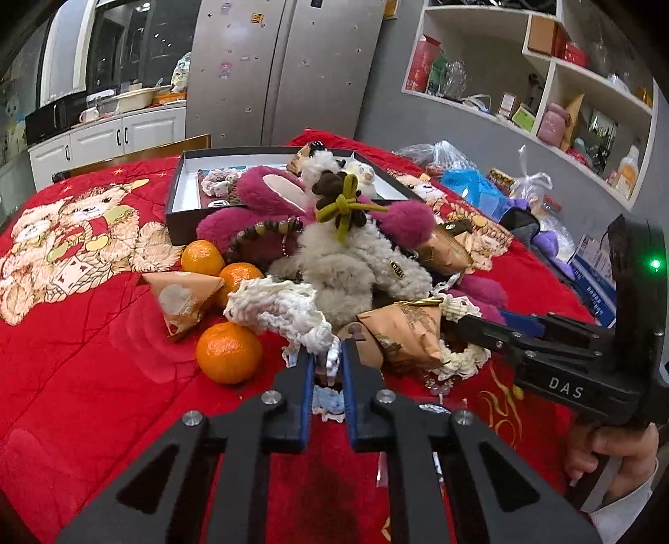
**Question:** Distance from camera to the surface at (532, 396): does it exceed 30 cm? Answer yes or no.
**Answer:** no

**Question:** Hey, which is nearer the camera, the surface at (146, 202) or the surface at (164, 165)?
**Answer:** surface at (146, 202)

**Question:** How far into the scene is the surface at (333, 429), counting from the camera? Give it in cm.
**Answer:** 12.8

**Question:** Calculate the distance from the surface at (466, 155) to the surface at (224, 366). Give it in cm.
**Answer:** 95.8

